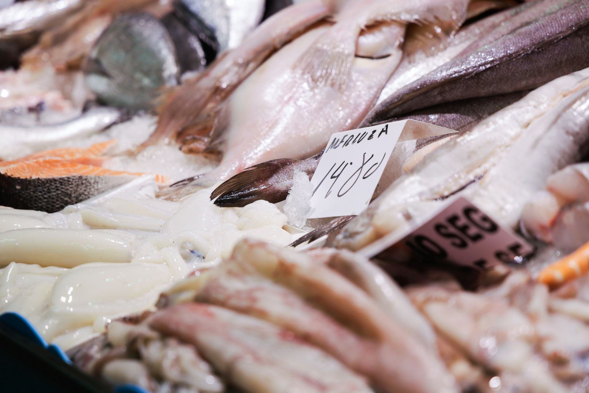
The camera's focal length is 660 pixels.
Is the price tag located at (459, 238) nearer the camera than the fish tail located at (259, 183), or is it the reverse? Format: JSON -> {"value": "price tag"}
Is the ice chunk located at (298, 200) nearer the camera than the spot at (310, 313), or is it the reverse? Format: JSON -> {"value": "spot at (310, 313)"}
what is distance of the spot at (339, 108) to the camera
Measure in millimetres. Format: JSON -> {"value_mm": 675}
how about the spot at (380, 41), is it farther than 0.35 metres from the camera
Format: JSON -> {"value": true}
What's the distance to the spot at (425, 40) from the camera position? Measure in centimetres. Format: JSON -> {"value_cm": 68.1}
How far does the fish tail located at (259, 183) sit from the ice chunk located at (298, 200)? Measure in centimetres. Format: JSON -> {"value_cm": 4.0}
